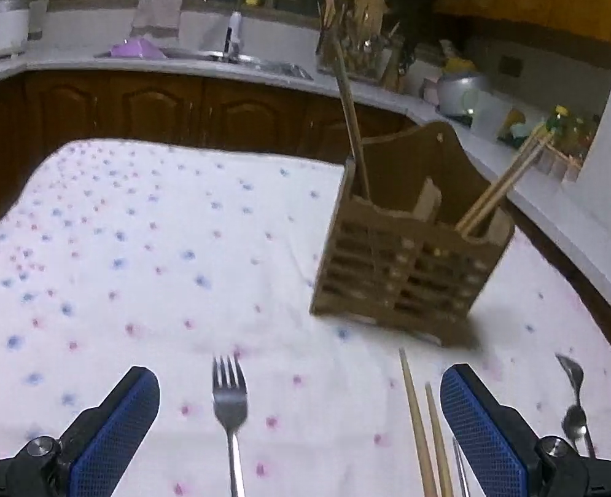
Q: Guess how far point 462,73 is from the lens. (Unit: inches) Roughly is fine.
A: 52
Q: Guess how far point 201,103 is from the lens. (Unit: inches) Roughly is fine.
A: 47
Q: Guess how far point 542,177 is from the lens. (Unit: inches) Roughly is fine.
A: 37
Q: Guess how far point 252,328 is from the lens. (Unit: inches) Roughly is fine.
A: 12
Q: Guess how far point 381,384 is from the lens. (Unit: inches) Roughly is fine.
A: 11
